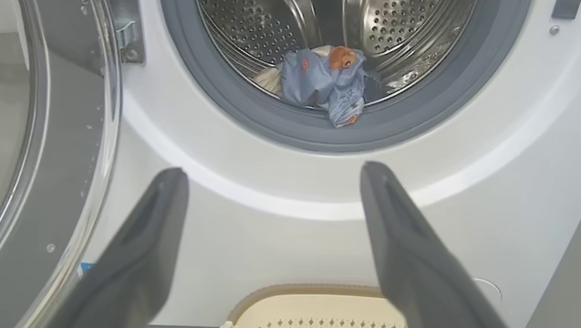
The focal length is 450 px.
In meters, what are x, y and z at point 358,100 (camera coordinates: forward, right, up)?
(0.510, 0.081, 0.073)

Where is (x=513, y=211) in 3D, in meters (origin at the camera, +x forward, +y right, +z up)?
(0.501, 0.251, -0.053)

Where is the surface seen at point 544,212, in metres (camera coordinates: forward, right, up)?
(0.503, 0.289, -0.055)

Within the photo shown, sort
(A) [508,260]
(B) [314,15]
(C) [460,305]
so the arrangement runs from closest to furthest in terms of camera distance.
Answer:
(C) [460,305] < (A) [508,260] < (B) [314,15]

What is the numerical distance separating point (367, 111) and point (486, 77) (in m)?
0.127

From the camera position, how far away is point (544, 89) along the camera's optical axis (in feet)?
1.431

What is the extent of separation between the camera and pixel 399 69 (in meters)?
0.496

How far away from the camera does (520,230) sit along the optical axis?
1.701ft

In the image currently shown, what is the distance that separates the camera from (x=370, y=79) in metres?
0.515

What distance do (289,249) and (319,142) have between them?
139mm

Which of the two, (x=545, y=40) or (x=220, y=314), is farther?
(x=220, y=314)

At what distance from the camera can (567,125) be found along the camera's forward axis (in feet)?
1.445

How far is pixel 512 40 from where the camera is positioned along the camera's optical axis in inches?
16.12

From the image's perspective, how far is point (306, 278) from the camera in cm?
55.8

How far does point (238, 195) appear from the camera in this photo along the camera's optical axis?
1.619 ft

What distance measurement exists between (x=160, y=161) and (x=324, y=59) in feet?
0.701

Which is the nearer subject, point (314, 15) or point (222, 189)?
point (222, 189)

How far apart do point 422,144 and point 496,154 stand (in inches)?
3.08

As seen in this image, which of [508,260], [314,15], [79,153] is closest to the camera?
[79,153]

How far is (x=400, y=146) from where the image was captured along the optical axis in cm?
47.9

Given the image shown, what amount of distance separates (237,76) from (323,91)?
0.098m

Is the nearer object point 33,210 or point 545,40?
point 33,210

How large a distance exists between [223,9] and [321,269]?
477 millimetres
